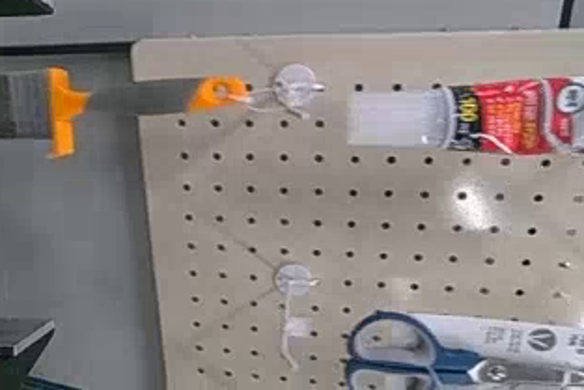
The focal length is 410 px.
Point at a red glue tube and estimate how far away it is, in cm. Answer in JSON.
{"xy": [525, 116], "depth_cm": 21.4}
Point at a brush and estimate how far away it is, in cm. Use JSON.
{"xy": [27, 105], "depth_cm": 28.8}
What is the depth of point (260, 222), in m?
0.361
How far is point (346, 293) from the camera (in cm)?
37.0
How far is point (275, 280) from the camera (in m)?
0.377
